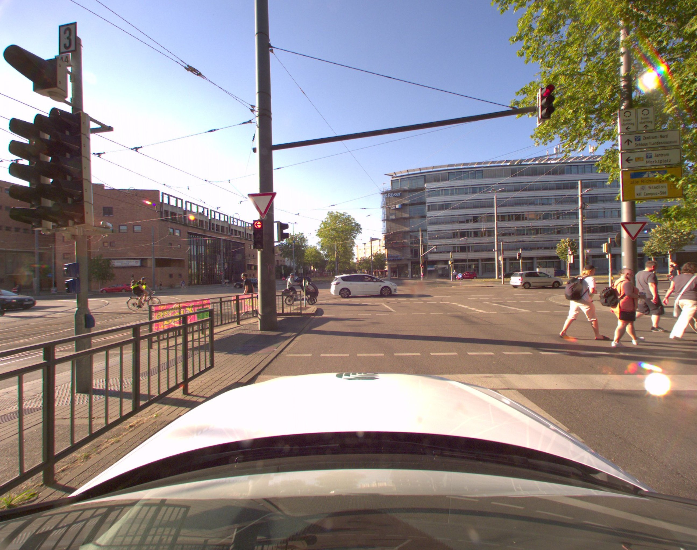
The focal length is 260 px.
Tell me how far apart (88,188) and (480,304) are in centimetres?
1349

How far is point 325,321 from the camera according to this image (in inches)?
346

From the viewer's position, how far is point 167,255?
55.3m

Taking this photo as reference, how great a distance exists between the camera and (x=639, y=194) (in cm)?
1002

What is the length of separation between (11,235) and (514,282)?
277 ft

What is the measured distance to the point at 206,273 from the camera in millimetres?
64524

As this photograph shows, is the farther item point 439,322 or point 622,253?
point 622,253

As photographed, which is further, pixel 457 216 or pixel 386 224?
pixel 386 224

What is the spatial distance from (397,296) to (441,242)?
4563 centimetres

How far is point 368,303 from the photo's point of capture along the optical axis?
46.0ft

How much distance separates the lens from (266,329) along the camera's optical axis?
747cm

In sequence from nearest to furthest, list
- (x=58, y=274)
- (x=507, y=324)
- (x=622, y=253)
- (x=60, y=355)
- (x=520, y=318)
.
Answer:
(x=60, y=355) → (x=507, y=324) → (x=520, y=318) → (x=58, y=274) → (x=622, y=253)

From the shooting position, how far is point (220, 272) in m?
60.5

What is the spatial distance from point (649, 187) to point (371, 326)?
39.5 feet

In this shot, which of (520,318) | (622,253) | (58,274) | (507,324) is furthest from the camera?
(622,253)

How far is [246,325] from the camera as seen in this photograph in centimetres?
831

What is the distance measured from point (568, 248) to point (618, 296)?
143ft

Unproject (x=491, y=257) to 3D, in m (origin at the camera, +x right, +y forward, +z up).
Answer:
(30.78, 58.02, 3.53)

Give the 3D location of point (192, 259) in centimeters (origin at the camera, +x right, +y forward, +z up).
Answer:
(-3840, 6230, 344)

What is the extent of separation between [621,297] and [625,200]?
7708 mm

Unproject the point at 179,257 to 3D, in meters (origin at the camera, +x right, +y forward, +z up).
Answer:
(-39.00, 58.41, 3.51)

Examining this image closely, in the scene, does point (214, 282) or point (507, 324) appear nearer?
point (507, 324)

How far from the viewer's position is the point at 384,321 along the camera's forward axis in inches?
333
